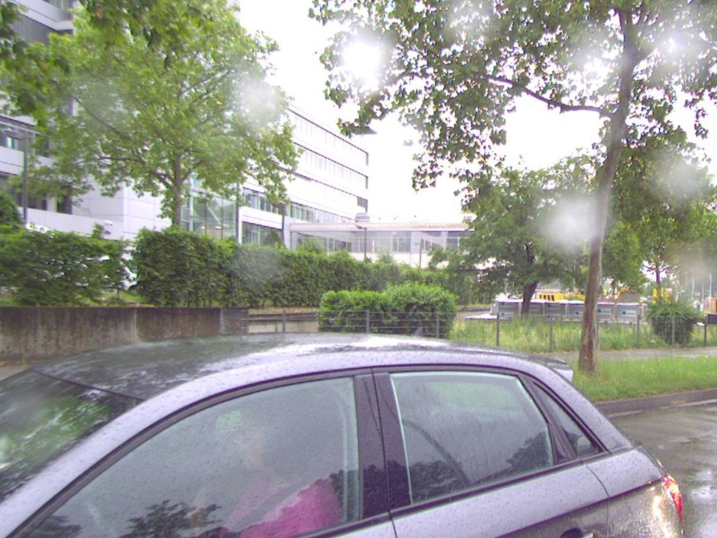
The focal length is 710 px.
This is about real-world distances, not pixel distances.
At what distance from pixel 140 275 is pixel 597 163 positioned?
1130 cm

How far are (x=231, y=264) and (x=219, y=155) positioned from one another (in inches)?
358

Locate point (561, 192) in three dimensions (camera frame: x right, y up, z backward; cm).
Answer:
(937, 343, -3190)

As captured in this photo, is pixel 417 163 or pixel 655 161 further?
pixel 655 161

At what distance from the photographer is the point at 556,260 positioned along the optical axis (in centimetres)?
3105

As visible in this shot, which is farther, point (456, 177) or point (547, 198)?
point (547, 198)

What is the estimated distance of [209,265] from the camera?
19567 millimetres

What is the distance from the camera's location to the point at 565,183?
32858 millimetres

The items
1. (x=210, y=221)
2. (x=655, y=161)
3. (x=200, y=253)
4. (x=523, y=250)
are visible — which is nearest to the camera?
(x=655, y=161)

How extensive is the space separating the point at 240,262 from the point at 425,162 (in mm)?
8905

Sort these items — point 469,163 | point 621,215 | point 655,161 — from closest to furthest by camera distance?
point 469,163 < point 655,161 < point 621,215

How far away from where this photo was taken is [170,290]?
18457mm

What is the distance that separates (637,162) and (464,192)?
14.6 ft

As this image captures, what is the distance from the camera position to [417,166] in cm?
1407

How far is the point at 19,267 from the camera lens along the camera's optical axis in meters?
16.6

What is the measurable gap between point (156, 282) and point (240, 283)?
136 inches

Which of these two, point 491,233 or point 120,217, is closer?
point 491,233

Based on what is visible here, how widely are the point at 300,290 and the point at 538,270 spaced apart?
12.7 metres

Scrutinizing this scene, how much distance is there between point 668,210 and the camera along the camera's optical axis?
1611 cm

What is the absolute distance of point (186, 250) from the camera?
18.6 m

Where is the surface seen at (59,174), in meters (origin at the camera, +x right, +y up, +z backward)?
(-11.99, 3.65, -31.09)

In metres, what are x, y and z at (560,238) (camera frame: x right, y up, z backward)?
(9.33, 1.36, -31.84)

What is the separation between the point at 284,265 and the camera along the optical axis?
23806 mm
